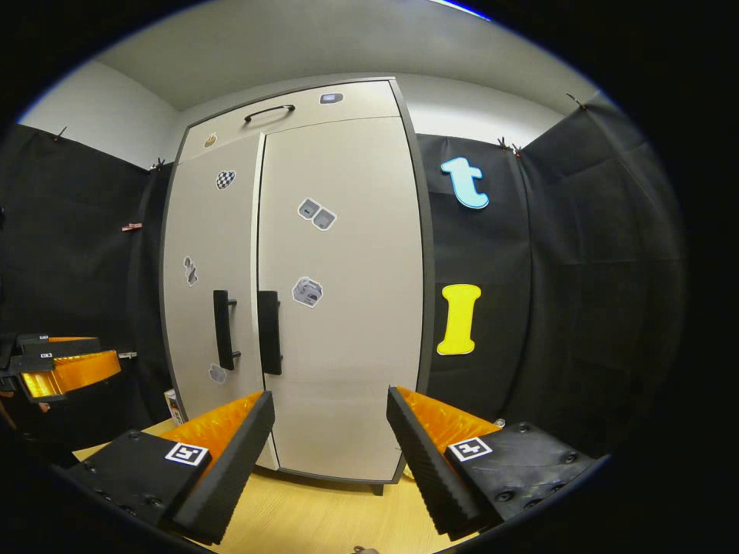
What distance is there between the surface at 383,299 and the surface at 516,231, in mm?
901
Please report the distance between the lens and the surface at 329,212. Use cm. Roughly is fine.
31
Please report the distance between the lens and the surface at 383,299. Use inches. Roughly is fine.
12
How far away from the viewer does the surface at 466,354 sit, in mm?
889
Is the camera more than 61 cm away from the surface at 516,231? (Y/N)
Y.
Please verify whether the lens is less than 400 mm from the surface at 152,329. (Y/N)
N.
